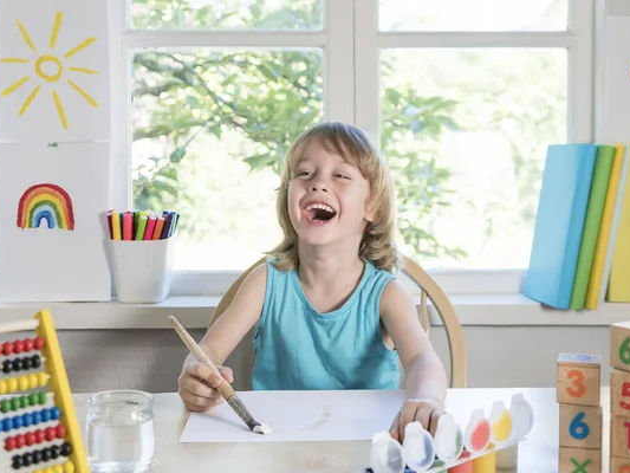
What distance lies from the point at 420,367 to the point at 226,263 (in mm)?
889

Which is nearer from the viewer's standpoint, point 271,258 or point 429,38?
point 271,258

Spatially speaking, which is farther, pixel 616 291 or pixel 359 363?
pixel 616 291

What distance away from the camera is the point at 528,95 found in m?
2.12

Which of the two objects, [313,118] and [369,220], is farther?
[313,118]

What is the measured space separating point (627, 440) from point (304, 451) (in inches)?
14.2

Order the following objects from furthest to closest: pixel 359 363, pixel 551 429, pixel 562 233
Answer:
1. pixel 562 233
2. pixel 359 363
3. pixel 551 429

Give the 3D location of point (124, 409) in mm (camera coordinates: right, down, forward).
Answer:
(-211, 192, 970)

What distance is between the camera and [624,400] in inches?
33.6

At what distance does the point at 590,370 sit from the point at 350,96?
4.20 feet

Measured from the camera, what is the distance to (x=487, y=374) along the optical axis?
2.01 m

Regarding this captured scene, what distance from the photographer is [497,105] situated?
6.94 ft

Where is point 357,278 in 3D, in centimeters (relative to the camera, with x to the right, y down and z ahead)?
(8, 8, 162)

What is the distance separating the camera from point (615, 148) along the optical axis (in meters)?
1.87

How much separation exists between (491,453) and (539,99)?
1.40 m

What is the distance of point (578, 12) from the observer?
209cm

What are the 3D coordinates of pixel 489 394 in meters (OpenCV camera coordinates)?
(0.25, 0.23, 1.28)

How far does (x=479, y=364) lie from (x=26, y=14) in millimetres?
1279

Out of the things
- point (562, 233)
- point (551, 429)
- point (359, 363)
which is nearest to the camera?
point (551, 429)

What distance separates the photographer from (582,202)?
1.89 metres

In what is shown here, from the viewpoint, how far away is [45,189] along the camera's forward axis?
195 cm

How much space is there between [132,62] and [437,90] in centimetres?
73

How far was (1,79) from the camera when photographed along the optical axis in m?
1.93
